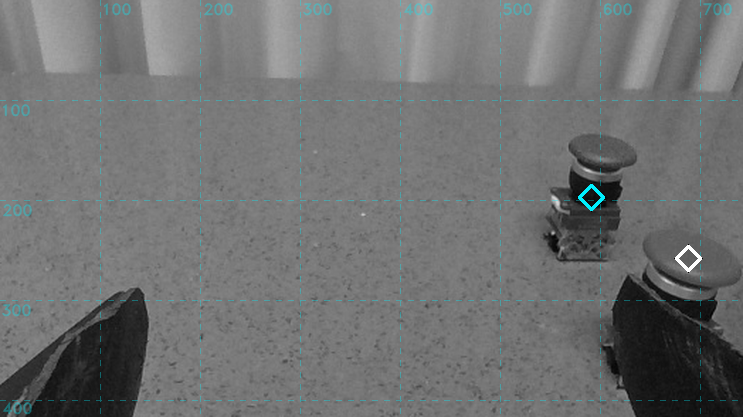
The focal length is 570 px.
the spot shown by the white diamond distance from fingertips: 21cm.
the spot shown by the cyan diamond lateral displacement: 16cm to the right.
